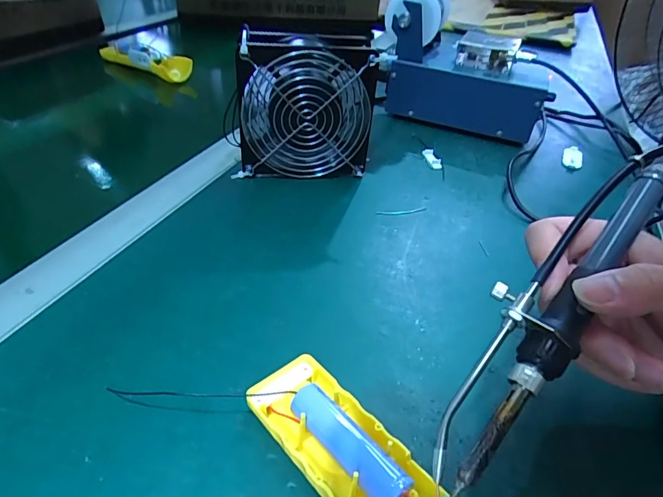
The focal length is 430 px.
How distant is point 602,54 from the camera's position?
0.81m

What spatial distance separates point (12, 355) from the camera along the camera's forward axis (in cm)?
25.0

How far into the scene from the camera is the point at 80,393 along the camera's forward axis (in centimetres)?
23.3

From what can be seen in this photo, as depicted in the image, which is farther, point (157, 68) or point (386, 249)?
point (157, 68)

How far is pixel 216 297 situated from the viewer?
0.30m

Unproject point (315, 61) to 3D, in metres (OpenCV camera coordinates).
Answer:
(-0.014, -0.155, 0.356)

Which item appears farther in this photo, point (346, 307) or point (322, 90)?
point (322, 90)

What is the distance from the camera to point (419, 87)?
50.9cm

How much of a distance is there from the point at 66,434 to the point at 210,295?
11.4 cm

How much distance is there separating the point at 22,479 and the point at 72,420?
0.03 m

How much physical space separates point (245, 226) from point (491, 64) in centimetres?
35.1

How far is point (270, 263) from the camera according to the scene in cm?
32.9

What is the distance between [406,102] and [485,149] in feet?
0.36

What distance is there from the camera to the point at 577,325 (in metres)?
0.18

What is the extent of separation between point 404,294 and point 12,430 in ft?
0.79

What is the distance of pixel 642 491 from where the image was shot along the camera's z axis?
219 millimetres

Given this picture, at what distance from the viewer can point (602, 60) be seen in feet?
2.61

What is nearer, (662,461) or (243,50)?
(662,461)

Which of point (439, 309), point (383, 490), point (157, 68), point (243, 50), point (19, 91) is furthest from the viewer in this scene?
point (19, 91)

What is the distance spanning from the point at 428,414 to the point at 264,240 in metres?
0.18

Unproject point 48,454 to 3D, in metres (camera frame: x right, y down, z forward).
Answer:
(-0.136, 0.100, 0.207)

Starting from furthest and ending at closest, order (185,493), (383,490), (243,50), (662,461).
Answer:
(243,50), (662,461), (185,493), (383,490)

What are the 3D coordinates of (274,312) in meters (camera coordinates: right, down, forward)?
(-0.039, 0.043, 0.290)
